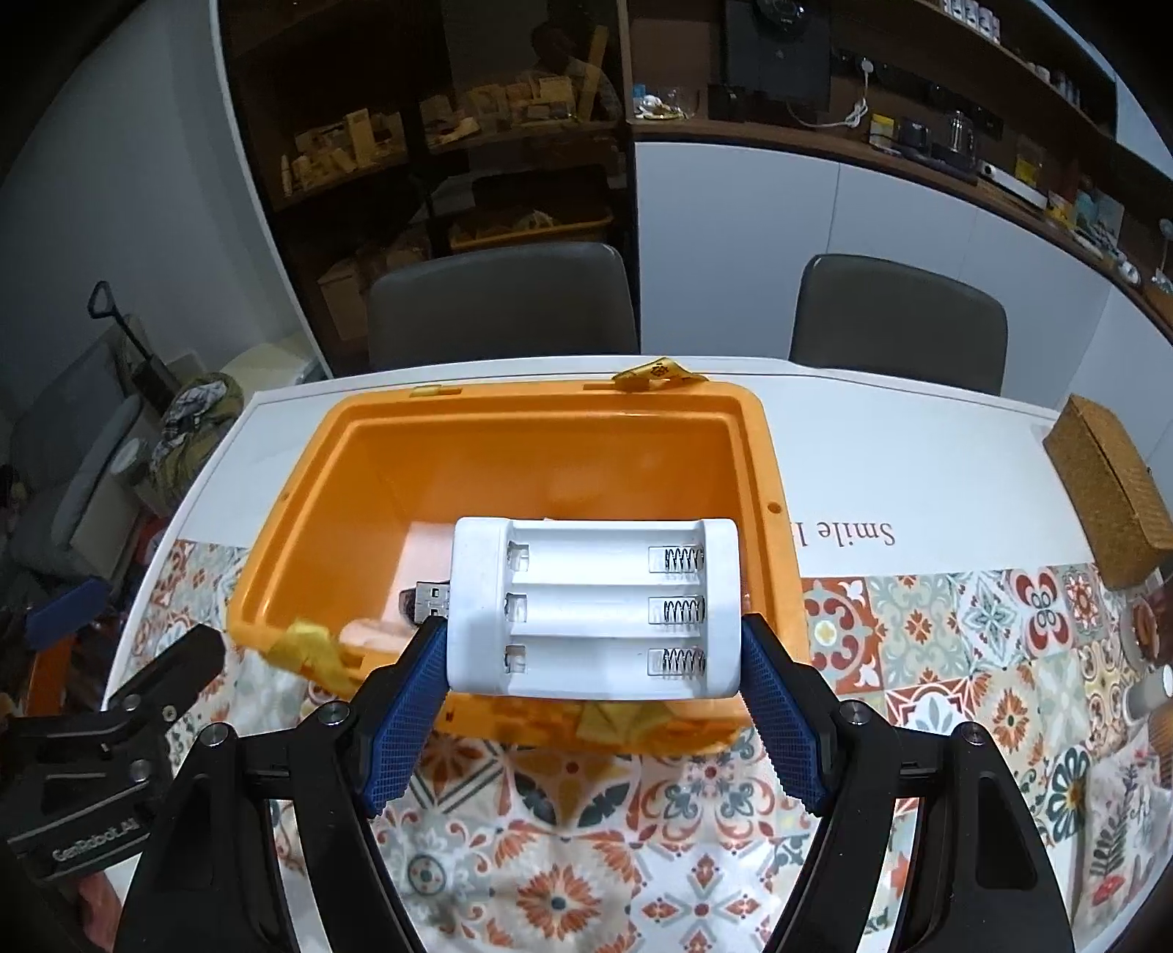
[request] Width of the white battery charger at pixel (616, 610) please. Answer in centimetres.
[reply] 4.5 cm.
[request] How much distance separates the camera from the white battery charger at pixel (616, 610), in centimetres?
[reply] 11.0 cm.
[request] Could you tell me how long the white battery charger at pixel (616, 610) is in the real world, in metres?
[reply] 0.072 m.
